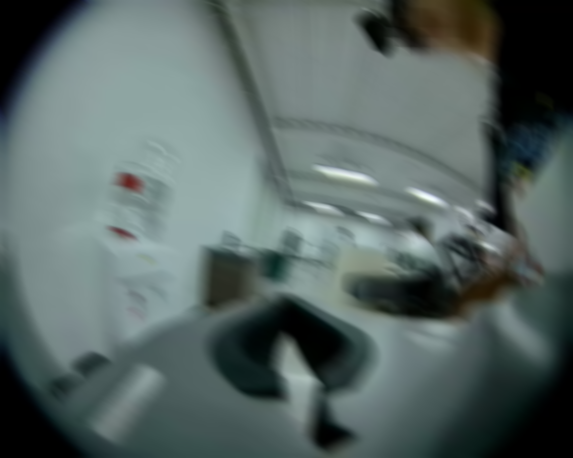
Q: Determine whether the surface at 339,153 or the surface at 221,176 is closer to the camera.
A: surface at 221,176
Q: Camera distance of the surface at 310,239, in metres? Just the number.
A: 4.34
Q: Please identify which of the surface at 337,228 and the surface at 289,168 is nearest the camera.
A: surface at 289,168
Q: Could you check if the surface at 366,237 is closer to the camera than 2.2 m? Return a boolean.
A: false
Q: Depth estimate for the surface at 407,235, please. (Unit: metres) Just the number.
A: 3.90
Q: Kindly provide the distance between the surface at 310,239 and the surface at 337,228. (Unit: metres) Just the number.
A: 0.93
